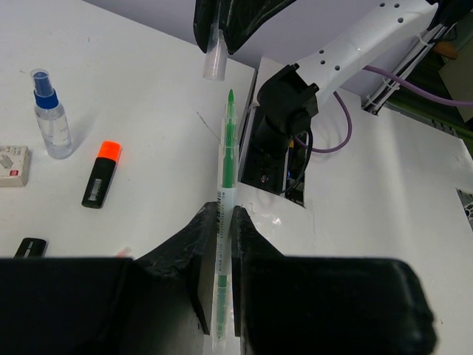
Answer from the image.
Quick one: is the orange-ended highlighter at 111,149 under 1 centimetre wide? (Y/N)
N.

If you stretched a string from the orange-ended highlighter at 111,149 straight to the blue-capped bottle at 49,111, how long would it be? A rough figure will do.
10 centimetres.

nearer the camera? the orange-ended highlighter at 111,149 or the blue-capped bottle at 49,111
The blue-capped bottle.

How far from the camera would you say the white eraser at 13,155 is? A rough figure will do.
37 centimetres.

